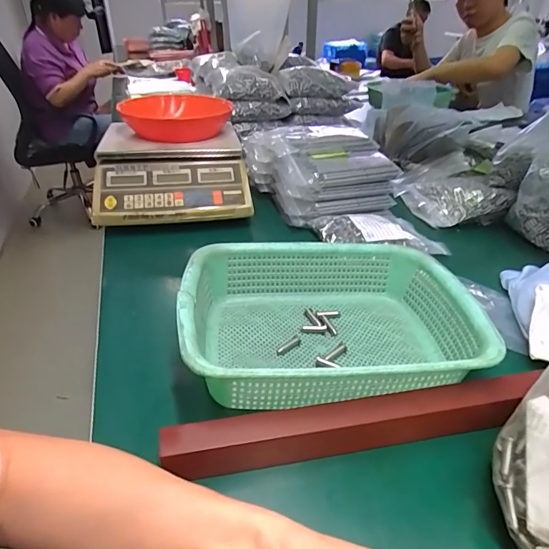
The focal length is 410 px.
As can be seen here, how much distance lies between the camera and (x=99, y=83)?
187.7 cm

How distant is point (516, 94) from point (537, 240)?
98.4cm

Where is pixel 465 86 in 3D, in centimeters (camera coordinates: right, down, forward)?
(62.1, -61.4, 133.4)

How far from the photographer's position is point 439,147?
0.876m

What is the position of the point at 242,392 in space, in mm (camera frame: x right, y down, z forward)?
(-27, 101, 349)

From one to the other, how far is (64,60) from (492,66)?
1616mm

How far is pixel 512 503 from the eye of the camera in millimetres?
282

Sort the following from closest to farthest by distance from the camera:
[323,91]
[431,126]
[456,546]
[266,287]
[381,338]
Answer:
[456,546] < [381,338] < [266,287] < [431,126] < [323,91]

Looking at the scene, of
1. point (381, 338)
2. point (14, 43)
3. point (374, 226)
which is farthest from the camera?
point (14, 43)

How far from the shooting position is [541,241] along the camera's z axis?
2.121ft

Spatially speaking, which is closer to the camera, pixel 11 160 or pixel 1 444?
pixel 1 444

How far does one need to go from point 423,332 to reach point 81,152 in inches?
79.78

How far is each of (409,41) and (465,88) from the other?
24.6 centimetres

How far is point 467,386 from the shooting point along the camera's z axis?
0.373m

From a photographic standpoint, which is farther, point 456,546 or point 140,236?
point 140,236

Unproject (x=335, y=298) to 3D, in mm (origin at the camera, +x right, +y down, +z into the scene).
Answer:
(79, 31, 531)

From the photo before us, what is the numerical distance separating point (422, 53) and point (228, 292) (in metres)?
1.331

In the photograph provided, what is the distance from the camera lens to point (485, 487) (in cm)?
33.4

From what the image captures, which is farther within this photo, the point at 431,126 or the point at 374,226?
the point at 431,126

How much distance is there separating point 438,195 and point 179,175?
18.32 inches

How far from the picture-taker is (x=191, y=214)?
0.669m

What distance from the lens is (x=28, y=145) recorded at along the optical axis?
6.237 ft

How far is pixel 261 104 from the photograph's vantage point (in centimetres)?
99.5
